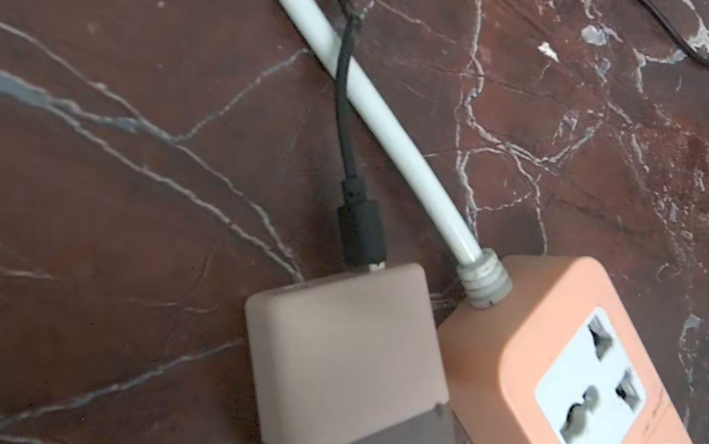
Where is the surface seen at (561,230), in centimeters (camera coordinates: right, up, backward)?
(7.2, -0.3, -19.3)

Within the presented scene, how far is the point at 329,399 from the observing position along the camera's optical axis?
126 millimetres

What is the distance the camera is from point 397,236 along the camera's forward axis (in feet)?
0.540

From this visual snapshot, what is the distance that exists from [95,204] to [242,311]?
40mm

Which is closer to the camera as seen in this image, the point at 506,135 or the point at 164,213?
the point at 164,213

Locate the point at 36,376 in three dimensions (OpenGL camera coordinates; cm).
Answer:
(-6.4, -2.9, -12.5)

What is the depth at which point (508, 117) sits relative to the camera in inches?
7.30

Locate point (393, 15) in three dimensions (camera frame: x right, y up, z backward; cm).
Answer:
(1.2, 5.7, -16.7)

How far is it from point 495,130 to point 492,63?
0.021 m

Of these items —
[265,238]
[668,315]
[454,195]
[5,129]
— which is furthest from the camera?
[668,315]

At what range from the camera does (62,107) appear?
0.129 metres

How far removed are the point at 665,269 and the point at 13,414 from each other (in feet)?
0.704

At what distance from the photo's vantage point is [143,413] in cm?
13.3

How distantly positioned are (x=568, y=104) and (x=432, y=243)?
0.247 ft

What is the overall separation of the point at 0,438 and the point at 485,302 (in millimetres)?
114

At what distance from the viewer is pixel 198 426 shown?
138mm

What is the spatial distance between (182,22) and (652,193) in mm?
178

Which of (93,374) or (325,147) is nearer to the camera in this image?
(93,374)

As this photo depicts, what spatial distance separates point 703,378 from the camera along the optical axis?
0.738 feet

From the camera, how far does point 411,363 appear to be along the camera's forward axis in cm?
13.5

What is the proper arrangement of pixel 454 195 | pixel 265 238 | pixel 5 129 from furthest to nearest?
pixel 454 195
pixel 265 238
pixel 5 129

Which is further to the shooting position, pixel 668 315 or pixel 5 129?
pixel 668 315

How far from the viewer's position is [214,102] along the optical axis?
0.143 metres
